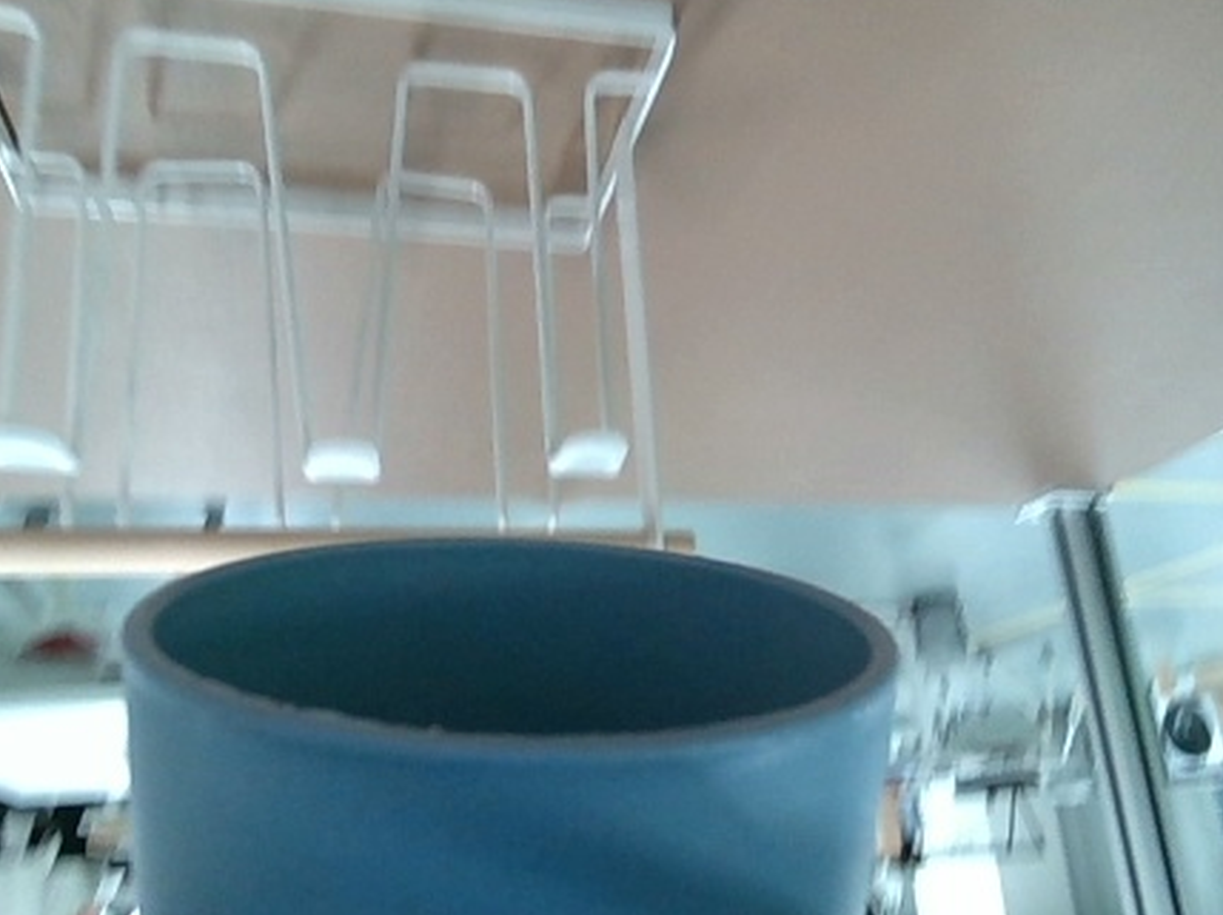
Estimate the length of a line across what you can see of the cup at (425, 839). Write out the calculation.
Actual size ≈ 6.4 cm
Endpoints: (135, 839), (873, 839)
Size in the image = 873 − 135 = 738 px
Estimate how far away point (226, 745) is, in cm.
8.2
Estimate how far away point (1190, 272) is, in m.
0.576
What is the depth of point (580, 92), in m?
0.397
